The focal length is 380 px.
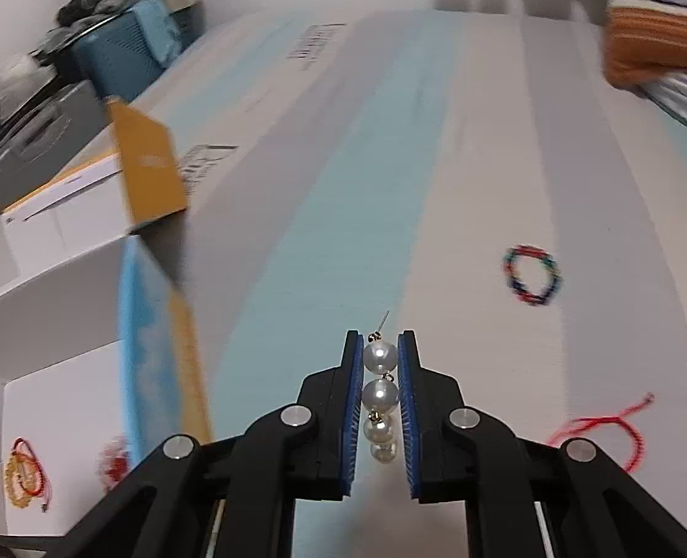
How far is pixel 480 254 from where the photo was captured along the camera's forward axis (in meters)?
0.37

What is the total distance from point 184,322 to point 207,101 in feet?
2.01

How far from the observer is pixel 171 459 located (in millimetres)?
62

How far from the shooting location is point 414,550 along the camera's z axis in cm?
21.6

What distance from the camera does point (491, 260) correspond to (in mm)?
361

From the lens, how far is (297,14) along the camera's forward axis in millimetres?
971

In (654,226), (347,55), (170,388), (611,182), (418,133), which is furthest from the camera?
(347,55)

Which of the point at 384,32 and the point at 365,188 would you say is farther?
the point at 384,32

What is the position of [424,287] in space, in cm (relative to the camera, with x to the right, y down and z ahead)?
(7.6, 0.9, 35.4)

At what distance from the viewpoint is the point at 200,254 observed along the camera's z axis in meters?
0.43

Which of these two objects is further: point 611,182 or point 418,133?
point 418,133

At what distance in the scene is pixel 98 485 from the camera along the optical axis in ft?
0.88

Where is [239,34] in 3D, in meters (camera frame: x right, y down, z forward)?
(-0.341, -0.734, 0.955)

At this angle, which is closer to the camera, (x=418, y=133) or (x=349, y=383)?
(x=349, y=383)

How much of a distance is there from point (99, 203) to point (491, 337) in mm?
544

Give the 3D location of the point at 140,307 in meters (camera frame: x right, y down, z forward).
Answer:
(-0.155, 0.024, 0.258)

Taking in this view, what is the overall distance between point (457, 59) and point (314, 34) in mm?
420

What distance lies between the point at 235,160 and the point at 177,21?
920 mm

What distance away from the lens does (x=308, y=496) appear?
66mm

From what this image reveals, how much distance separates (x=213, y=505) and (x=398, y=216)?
38.9cm

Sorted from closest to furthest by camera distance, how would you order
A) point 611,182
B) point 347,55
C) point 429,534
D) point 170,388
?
point 429,534
point 170,388
point 611,182
point 347,55

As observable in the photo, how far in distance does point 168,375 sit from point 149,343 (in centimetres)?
3.0

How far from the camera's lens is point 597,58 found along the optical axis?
634mm
